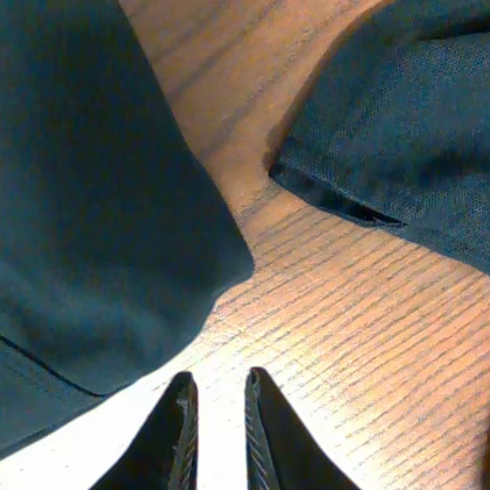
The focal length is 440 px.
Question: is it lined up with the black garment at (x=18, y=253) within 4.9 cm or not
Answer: no

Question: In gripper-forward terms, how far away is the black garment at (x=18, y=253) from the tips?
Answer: 5.3 cm

